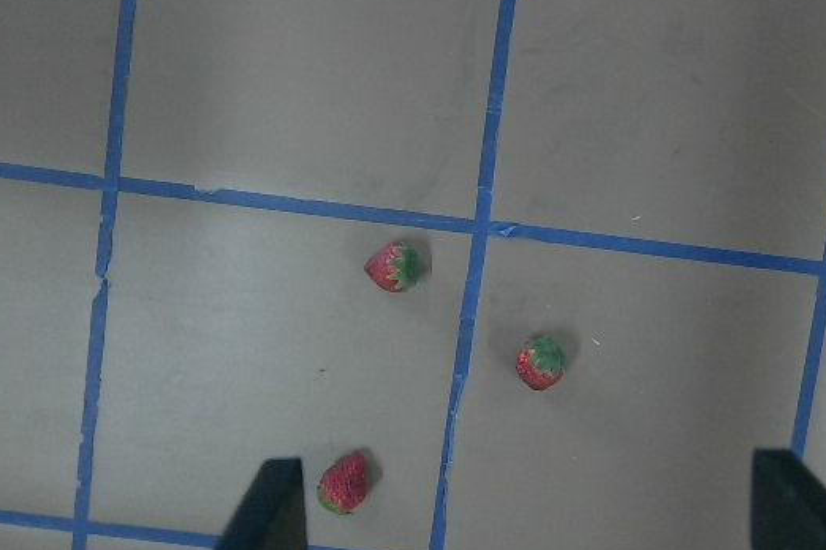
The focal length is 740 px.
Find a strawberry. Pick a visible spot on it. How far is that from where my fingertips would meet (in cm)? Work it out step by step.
Where the fingertips would meet: at (523, 470), depth ≈ 16.0 cm
Strawberry: at (540, 362), depth ≈ 46.6 cm
Forward = object depth - fingertip depth = 46.6 - 16.0 = 30.6 cm
Right of the fingertips ≈ 3.4 cm
Down from the fingertips ≈ 4.2 cm
Total distance = √(forward² + right² + down²) = √(30.6² + 3.4² + 4.2²) = 31.1 cm
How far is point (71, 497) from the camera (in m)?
0.497
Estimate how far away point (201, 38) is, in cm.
47.3
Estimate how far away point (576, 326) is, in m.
0.495
